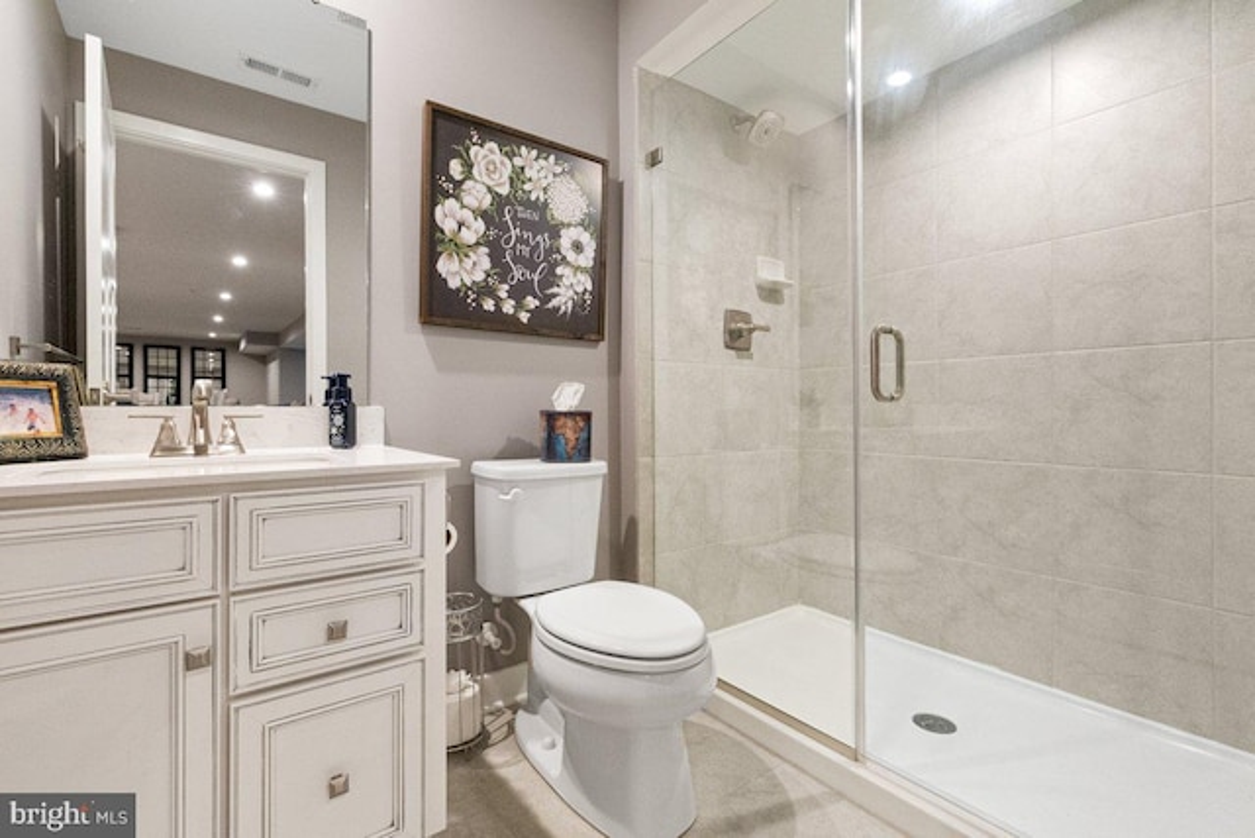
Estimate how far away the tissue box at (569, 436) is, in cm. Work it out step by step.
Endpoints: (566, 410), (566, 462)
Actual size: about 15.5 cm
Size in pixels = 462 - 410 = 52 px
Focal length: about 580 px
Distance = focal length * actual size / size in pixels = 580 * 15.5 / 52 = 172.9 cm
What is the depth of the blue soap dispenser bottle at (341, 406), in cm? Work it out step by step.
Endpoints: (335, 372), (345, 449)
Actual size: about 19.6 cm
Size in pixels = sqrt((345 - 335)^2 + (449 - 372)^2) = 78 px
Distance = focal length * actual size / size in pixels = 580 * 19.6 / 78 = 145.7 cm
